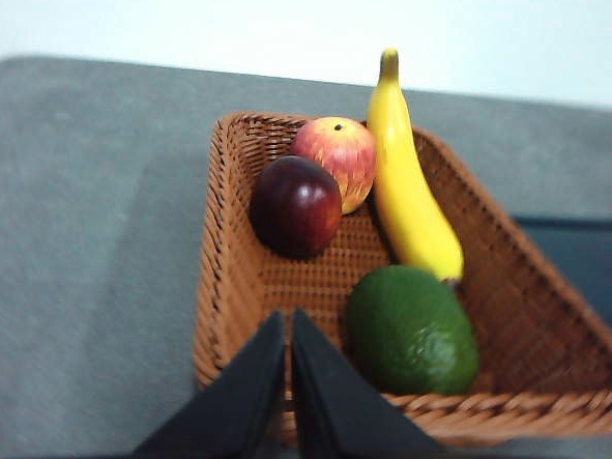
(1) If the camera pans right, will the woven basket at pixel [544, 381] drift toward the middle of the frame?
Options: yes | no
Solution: yes
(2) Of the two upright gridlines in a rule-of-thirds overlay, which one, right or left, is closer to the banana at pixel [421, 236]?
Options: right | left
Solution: right
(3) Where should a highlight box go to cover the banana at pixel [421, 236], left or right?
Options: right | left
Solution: right
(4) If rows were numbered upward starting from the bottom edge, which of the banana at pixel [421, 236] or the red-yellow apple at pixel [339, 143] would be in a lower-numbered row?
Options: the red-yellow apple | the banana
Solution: the banana
